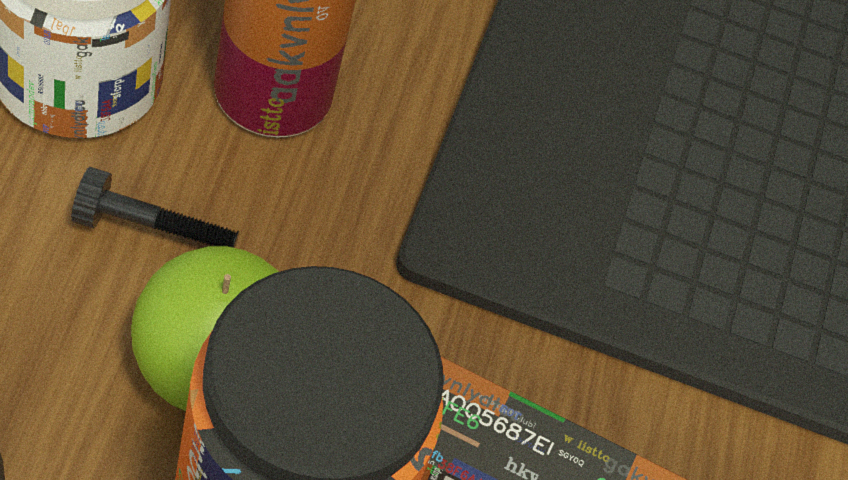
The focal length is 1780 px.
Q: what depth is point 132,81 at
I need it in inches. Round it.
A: around 29 inches
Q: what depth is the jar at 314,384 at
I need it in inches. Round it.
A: around 22 inches
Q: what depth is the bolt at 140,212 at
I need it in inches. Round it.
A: around 29 inches
